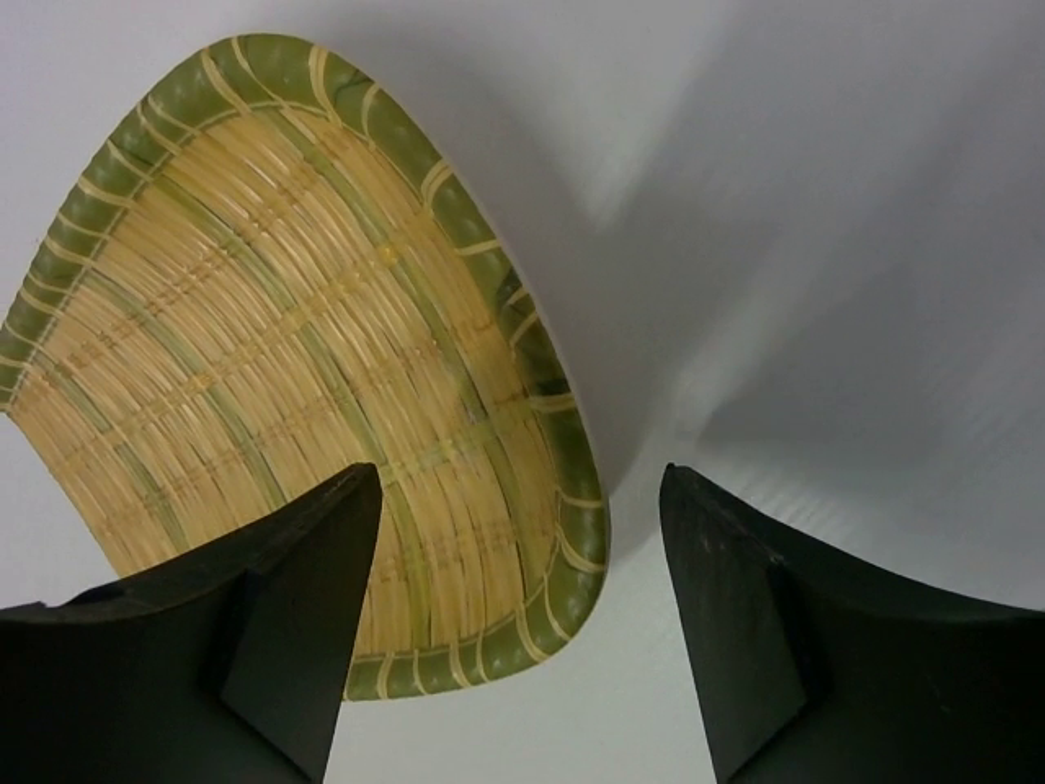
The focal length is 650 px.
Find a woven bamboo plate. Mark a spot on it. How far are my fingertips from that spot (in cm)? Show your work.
Where the fingertips would meet: pixel (516, 479), depth: about 14.9 cm
Woven bamboo plate: pixel (270, 298), depth: about 16.7 cm
Forward = object depth - fingertip depth = 16.7 - 14.9 = 1.8 cm
Right of the fingertips: about -6.4 cm
Down from the fingertips: about -4.5 cm
Straight-line distance = sqrt(forward^2 + right^2 + down^2) = sqrt(1.8^2 + (-6.4)^2 + (-4.5)^2) = 8.0 cm
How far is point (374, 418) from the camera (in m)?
0.166
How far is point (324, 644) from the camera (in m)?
0.108
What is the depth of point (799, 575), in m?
0.081
